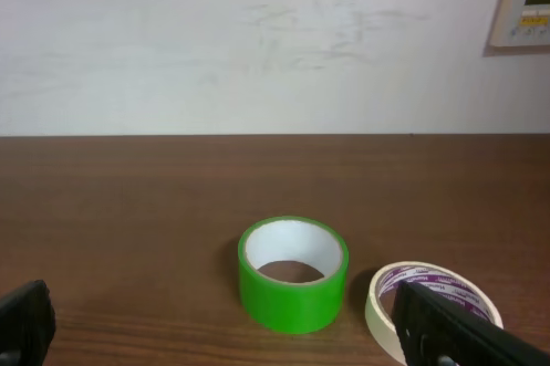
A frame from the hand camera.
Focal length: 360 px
1. Are my fingertips within 330 mm of the green tape roll at (x=293, y=307)?
[A] No [B] Yes
B
2. State the lateral offset of the white tape roll at (x=434, y=276) with respect to the gripper tips.
[A] right: 176 mm [B] left: 176 mm
A
3. How far in front of the tool tip does the white tape roll at (x=434, y=276) sit along the tool axis, ignoring sideways offset?
[A] 363 mm [B] 76 mm [C] 167 mm
C
